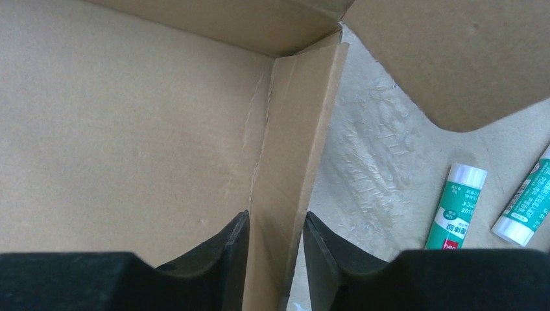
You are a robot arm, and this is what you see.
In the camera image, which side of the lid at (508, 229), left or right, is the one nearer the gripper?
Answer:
left
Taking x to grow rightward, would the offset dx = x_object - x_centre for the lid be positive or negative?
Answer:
positive
